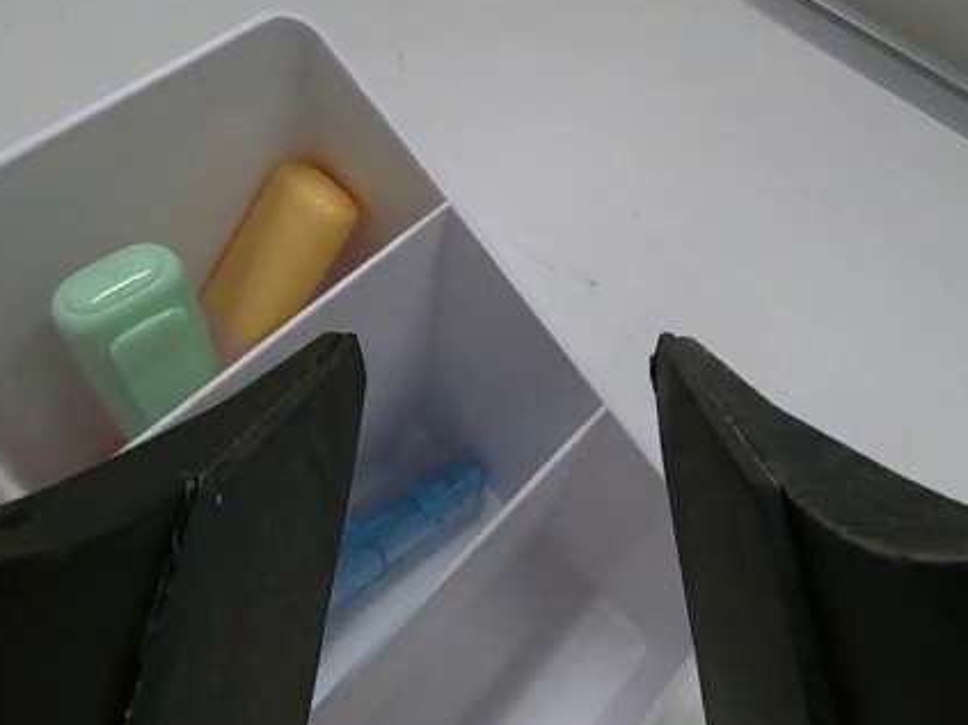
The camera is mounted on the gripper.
Q: Would the hand remain short of the mint green highlighter @ <127, 312> following a 2 cm forward move along its axis? (yes/no)
A: no
Q: Would the hand remain short of the orange highlighter @ <298, 220> following a 3 cm forward move along its axis? (yes/no)
A: yes
Q: What is the distance that the fingertips are from the organiser @ <506, 664>? Reply in plain English.
A: Around 13.2 cm, I'd say.
Q: How far sideways must you move the gripper to be aligned with the mint green highlighter @ <127, 312>? Reply in plain English.
A: Estimate: 6.6 cm left.
Q: For alignment with the orange highlighter @ <298, 220>, is a rightward move of the end effector required? (yes/no)
A: no
